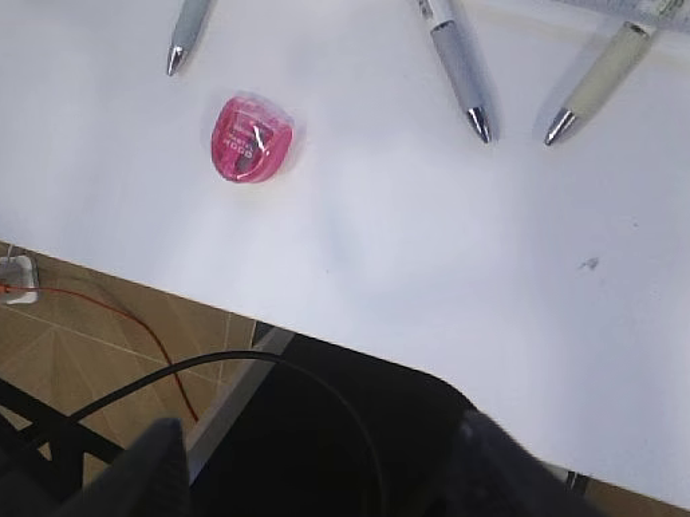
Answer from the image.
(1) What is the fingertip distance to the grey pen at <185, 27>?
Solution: approx 11.2 inches
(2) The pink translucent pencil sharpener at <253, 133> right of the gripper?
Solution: No
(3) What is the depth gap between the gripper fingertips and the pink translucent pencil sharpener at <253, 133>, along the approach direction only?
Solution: About 9.2 inches along the axis.
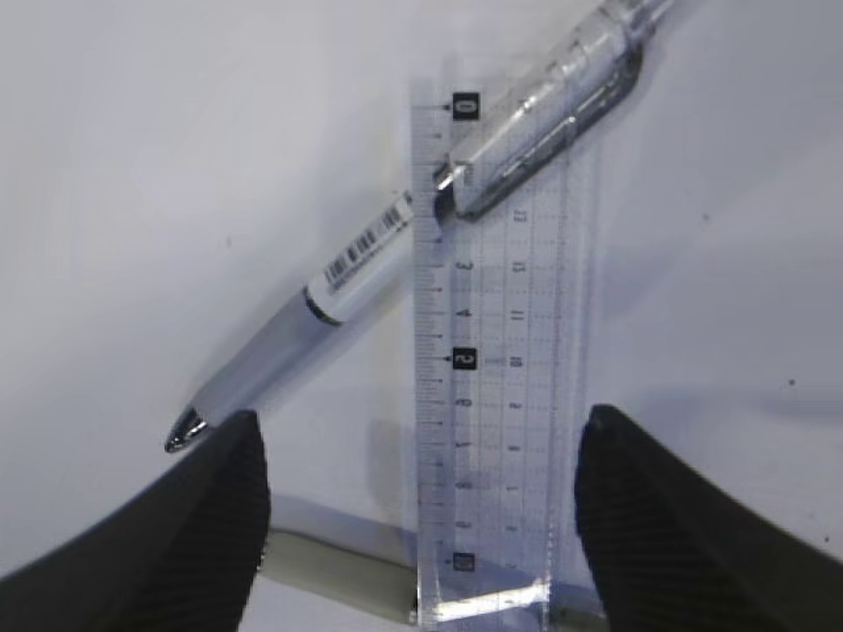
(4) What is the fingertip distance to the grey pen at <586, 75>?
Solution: approx 2.8 inches
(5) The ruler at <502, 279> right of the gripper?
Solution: Yes
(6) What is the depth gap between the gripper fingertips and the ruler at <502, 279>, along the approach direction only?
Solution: About 0.9 inches along the axis.
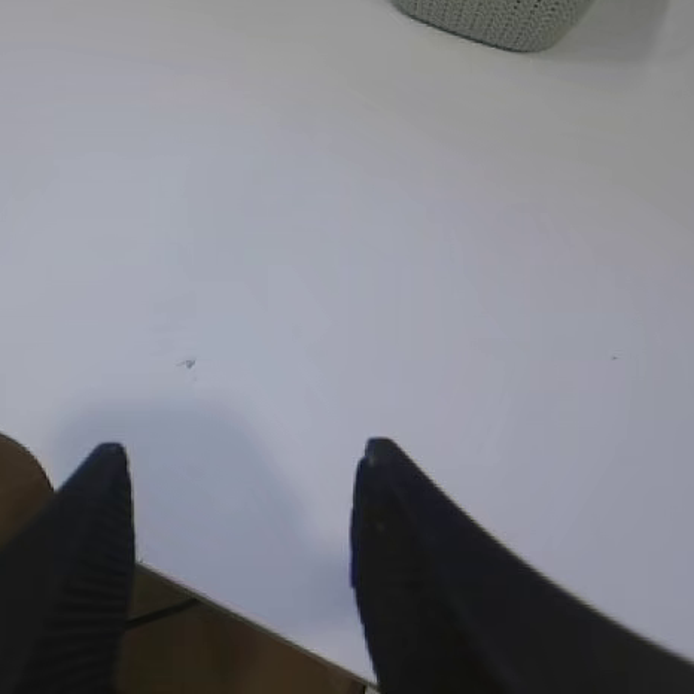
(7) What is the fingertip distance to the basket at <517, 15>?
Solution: approx 17.0 inches
